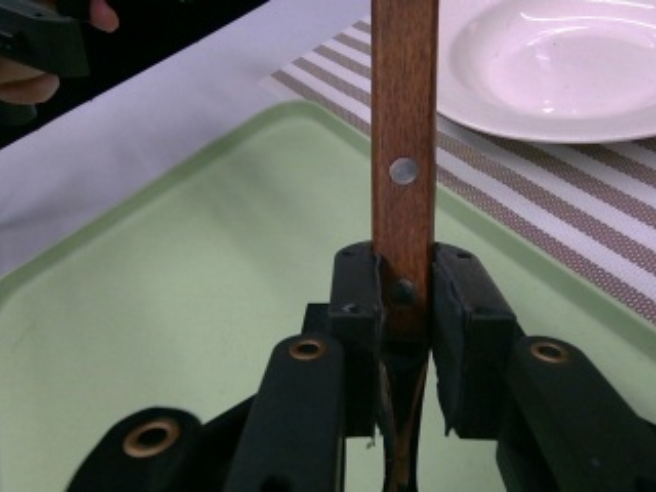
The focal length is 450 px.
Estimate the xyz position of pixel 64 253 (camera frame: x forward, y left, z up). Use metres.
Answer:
(0.313, 0.177, -0.005)

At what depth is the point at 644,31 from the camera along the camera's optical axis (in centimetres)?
27.0

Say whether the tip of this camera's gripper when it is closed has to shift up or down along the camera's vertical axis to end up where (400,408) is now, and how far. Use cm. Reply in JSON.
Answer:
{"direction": "down", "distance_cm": 2.5}

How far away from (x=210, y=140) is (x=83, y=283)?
14.1cm

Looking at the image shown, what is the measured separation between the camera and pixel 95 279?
0.294 m

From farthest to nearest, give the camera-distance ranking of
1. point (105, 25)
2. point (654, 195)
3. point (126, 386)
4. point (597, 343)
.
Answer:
1. point (105, 25)
2. point (126, 386)
3. point (654, 195)
4. point (597, 343)

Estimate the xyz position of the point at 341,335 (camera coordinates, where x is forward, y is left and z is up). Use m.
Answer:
(0.072, -0.002, -0.014)

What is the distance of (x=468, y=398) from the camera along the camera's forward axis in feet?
0.238

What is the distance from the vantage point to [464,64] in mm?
291

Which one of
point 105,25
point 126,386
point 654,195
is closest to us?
point 654,195

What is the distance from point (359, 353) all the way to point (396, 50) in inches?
2.19

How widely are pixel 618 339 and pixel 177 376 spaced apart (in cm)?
20.3

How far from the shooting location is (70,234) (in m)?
0.311

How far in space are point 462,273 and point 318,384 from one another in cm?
3.8

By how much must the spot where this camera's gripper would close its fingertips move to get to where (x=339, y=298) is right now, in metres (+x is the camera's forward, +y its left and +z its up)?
(-0.035, 0.014, -0.003)

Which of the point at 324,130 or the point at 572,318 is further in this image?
the point at 324,130

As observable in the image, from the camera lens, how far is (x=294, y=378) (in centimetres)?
6.2

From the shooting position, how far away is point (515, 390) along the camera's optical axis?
0.208 ft

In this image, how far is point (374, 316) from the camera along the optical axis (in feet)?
0.234

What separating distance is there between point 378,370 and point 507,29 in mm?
320

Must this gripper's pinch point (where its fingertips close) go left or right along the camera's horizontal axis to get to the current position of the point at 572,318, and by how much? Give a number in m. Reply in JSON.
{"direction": "right", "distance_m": 0.087}

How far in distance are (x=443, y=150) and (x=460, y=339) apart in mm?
219

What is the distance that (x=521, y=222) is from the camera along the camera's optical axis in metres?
0.222

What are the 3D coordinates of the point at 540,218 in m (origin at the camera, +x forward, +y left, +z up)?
(0.220, -0.108, 0.014)

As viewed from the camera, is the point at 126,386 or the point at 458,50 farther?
the point at 458,50

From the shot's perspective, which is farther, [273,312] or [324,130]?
[324,130]

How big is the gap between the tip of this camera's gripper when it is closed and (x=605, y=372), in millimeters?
115
